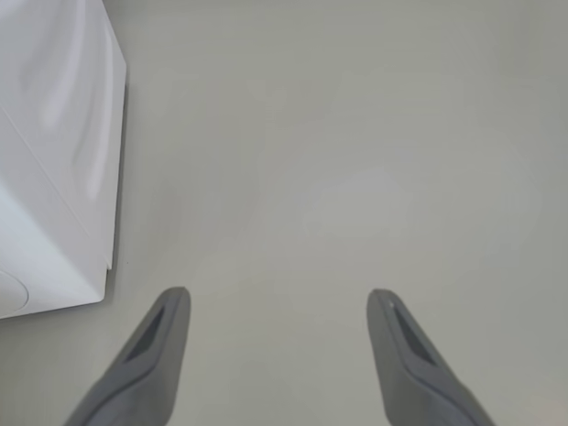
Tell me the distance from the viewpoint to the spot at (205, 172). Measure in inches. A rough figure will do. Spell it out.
Twenty-one inches.
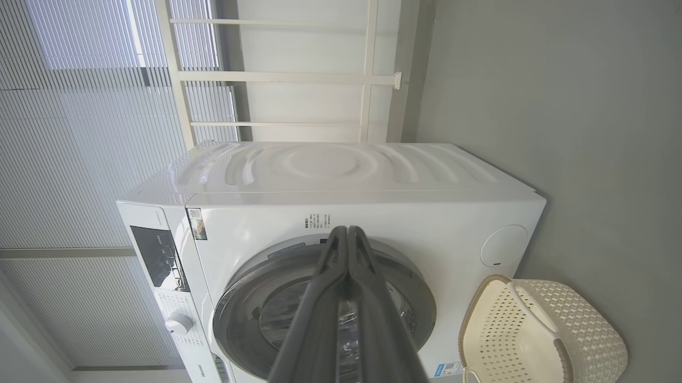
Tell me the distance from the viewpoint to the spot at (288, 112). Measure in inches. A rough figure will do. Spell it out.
Forty-six inches.
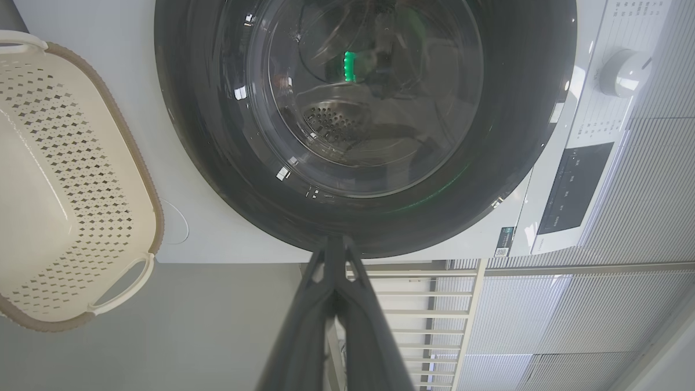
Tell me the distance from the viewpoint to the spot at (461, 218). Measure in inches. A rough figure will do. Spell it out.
Fifteen inches.
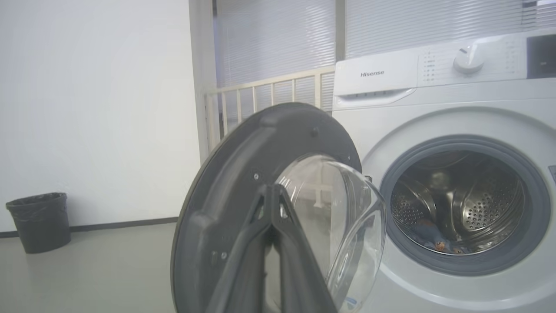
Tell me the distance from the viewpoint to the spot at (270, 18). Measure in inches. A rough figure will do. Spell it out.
Sixty-six inches.
